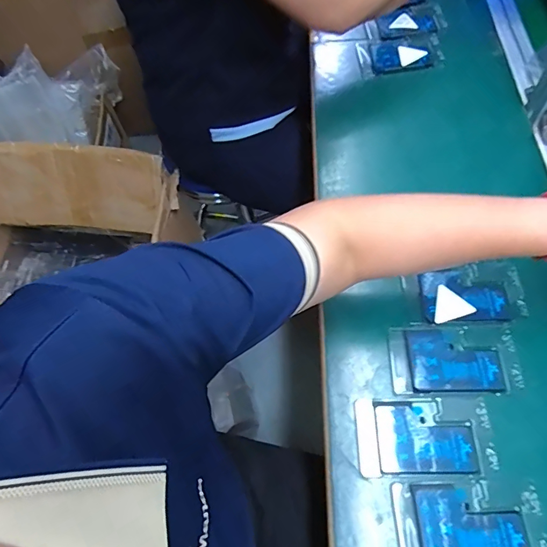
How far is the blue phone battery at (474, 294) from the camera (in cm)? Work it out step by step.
Endpoints: (420, 297), (507, 295)
Actual size ≈ 9.8 cm
Size in the image = √((507 - 420)² + (297 - 295)²) = 87 px
Focal length ≈ 420 px
Distance = focal length × actual size / size in the image = 420 × 9.8 / 87 = 47.3 cm
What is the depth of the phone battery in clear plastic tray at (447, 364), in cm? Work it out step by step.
Endpoints: (390, 361), (500, 358)
Actual size ≈ 11.7 cm
Size in the image = √((500 - 390)² + (361 - 358)²) = 110 px
Distance = focal length × actual size / size in the image = 420 × 11.7 / 110 = 44.7 cm
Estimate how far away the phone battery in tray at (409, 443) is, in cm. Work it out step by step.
Endpoints: (356, 440), (473, 434)
Actual size ≈ 11.6 cm
Size in the image = √((473 - 356)² + (440 - 434)²) = 117 px
Distance = focal length × actual size / size in the image = 420 × 11.6 / 117 = 41.6 cm
